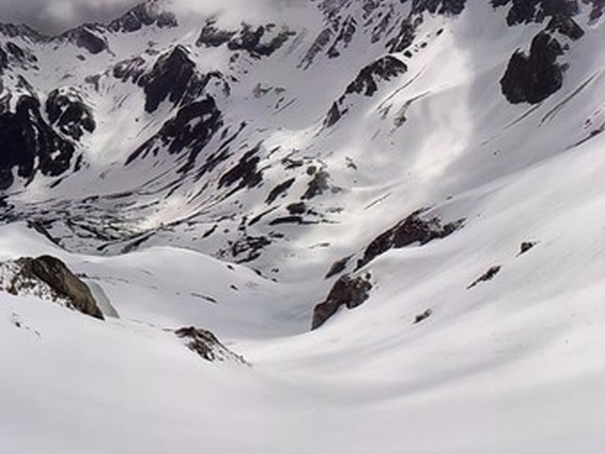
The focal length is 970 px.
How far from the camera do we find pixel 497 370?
122 ft

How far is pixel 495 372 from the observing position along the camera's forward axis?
3689 cm

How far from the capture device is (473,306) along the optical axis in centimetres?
5515

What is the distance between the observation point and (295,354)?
66.2m

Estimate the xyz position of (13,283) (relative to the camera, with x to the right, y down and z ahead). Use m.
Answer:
(-11.54, 2.35, 46.17)

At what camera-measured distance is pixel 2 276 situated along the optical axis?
46528mm

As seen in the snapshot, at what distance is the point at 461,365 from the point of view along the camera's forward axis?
4108 cm

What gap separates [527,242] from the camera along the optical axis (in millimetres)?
65881

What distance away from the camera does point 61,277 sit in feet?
172

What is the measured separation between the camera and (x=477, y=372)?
38.3 metres
